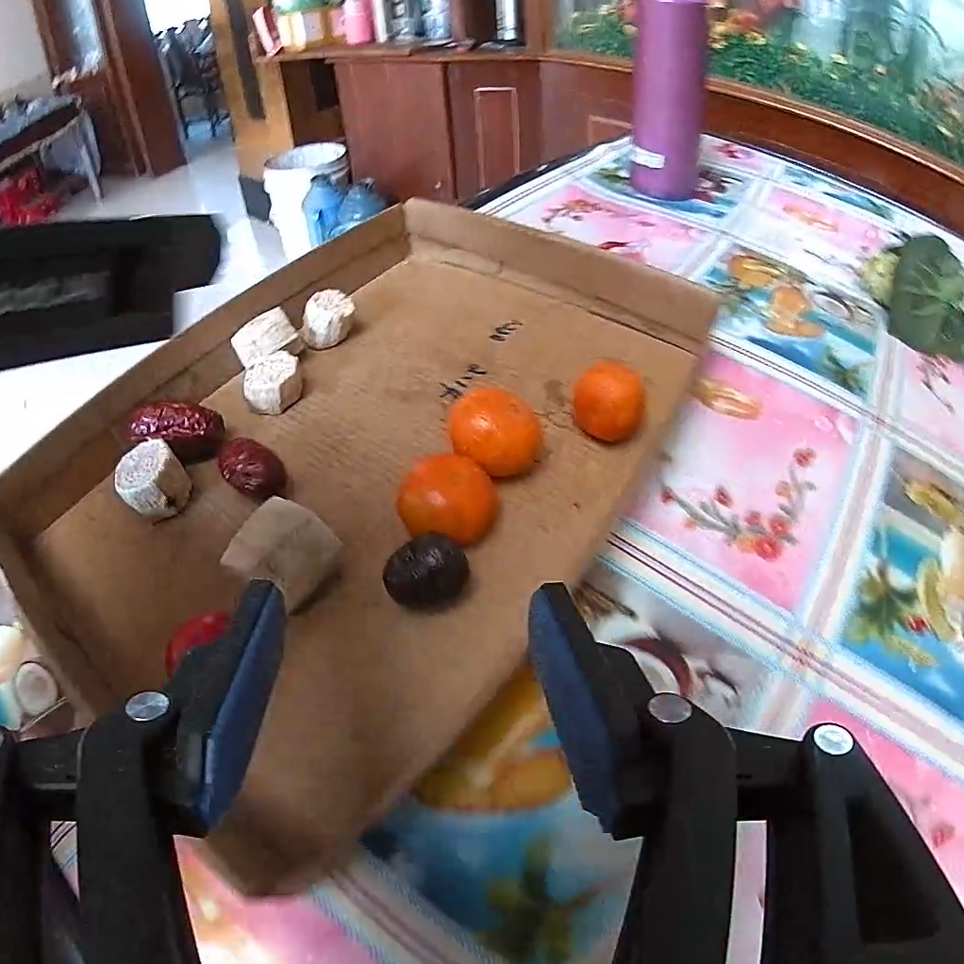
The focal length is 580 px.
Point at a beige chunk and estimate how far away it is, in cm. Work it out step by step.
Pixel: (283, 542)
Opposite edges: (244, 524), (325, 578)
Size in the image = √((325 − 244)² + (578 − 524)²) = 97 px
True size ≈ 3.1 cm
Depth = focal length × true size ÷ size in the image = 580 × 3.1 ÷ 97 = 18.5 cm
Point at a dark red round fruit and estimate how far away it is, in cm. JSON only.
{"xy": [189, 627], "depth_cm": 16.2}
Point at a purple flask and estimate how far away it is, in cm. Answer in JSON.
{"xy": [676, 129], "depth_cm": 37.6}
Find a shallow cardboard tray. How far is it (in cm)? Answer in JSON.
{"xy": [461, 300], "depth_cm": 31.6}
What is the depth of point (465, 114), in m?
1.317
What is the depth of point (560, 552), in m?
0.199
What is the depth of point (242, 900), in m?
0.124
